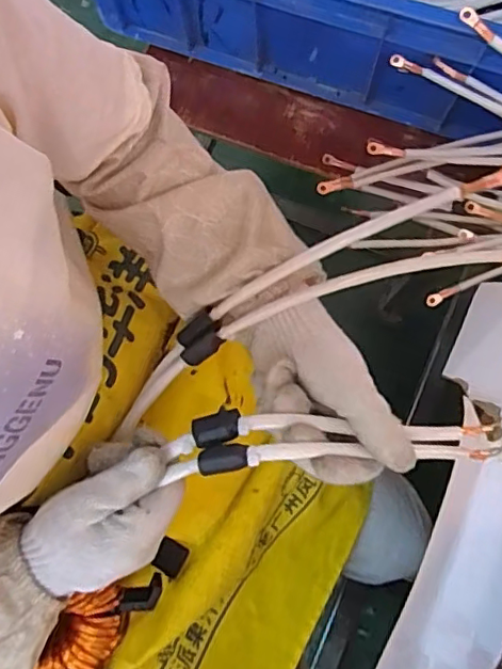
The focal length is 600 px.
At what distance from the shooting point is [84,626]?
18.76 inches

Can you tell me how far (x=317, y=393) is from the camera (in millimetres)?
393

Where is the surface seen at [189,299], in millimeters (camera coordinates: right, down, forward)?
(-44, -29, 425)

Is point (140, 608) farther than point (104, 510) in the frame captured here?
Yes

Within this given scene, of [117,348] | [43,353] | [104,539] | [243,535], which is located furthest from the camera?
[243,535]

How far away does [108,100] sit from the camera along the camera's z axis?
1.071ft

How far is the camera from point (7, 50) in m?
0.235

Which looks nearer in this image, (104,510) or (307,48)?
(104,510)

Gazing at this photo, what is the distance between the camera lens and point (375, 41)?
0.555m

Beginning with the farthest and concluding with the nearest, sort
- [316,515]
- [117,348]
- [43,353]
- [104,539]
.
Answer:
[316,515], [117,348], [104,539], [43,353]

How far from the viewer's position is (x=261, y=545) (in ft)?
1.879

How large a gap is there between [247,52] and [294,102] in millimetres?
83

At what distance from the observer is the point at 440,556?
50.3 cm

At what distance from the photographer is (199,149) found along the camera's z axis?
41.2 centimetres

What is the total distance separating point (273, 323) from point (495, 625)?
292 millimetres

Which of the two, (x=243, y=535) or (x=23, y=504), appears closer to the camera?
(x=23, y=504)

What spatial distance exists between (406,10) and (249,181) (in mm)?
245

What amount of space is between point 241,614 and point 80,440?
24.1cm

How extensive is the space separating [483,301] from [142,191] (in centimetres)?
33.1

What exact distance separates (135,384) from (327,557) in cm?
26.3

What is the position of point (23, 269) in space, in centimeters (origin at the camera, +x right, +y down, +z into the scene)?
(-10.2, -3.1, 26.6)

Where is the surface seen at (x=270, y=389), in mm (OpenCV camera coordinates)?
(12, 31, 394)

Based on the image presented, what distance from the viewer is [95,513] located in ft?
1.277
